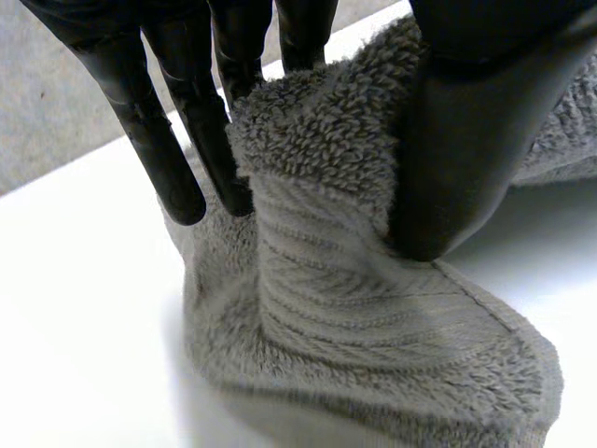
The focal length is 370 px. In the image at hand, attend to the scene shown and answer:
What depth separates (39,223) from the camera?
384 millimetres

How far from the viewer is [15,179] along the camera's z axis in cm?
54.8

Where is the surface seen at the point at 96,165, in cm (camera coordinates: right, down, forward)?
(-28.3, -8.6, 50.7)

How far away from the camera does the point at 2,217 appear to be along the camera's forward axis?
0.449m

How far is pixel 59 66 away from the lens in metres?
0.532

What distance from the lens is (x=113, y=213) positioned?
1.124 feet

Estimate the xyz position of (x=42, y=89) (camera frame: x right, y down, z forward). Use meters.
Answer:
(-0.376, -0.202, 0.530)

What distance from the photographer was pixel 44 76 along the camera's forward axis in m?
0.527

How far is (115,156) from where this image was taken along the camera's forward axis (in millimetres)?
516

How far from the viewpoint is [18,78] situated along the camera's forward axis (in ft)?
1.680

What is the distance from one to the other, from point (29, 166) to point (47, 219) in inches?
9.31

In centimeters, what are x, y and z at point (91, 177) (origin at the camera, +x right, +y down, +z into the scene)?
(-26.6, -6.3, 46.6)

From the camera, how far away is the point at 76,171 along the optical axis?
0.521 meters
